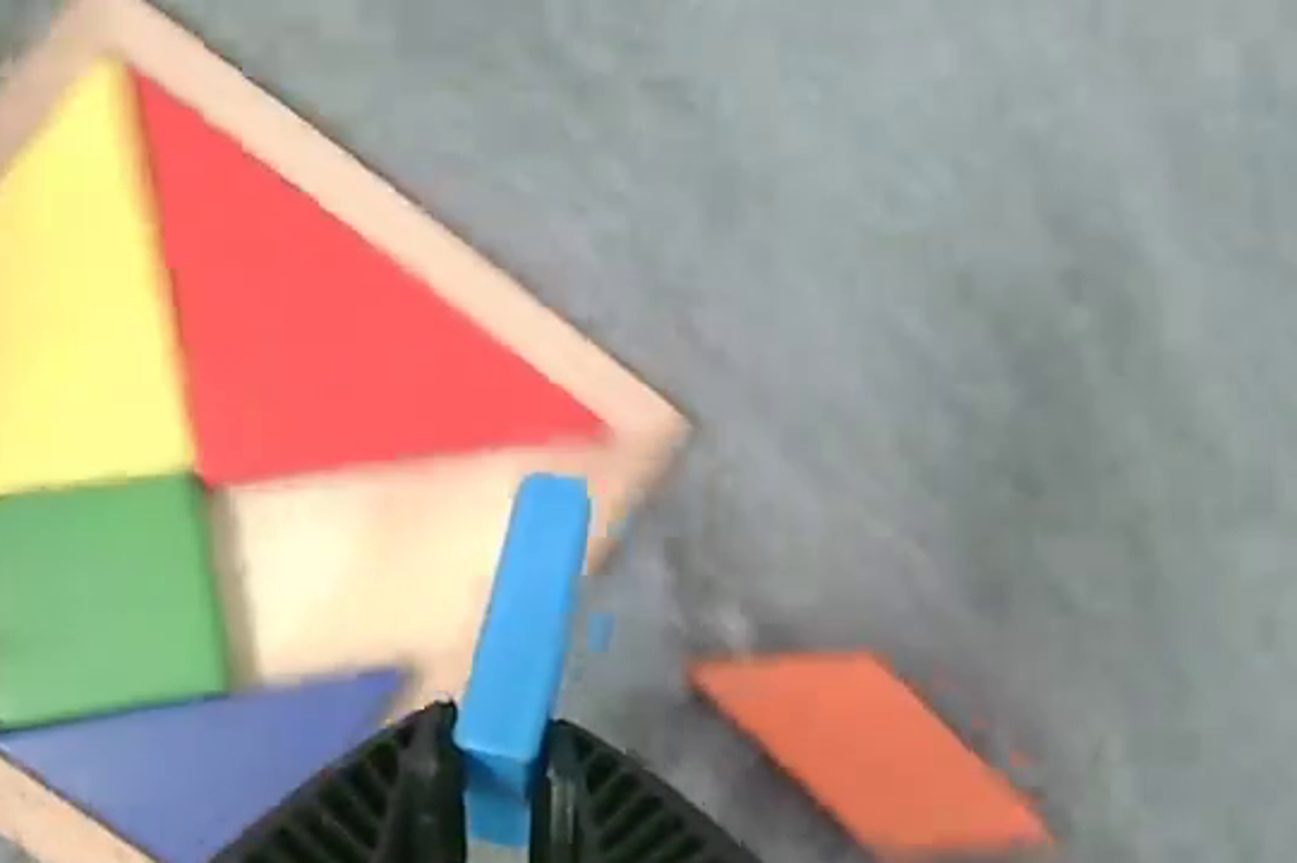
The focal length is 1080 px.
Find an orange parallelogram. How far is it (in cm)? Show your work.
Pixel: (866, 751)
Opposite edges: (820, 808), (921, 699)
Apparent size = √((921 − 820)² + (808 − 699)²) = 149 px
Physical size ≈ 2.7 cm
Distance = focal length × physical size ÷ apparent size = 1080 × 2.7 ÷ 149 = 19.6 cm
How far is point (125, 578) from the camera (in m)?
0.173
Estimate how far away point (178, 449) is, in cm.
17.6
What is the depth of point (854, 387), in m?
0.206
